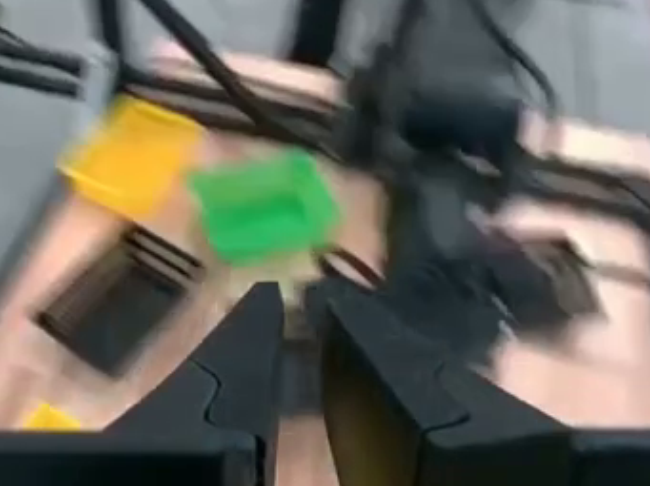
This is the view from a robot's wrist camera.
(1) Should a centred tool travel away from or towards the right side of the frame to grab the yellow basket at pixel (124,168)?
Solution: away from
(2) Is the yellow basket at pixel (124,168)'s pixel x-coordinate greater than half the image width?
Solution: no
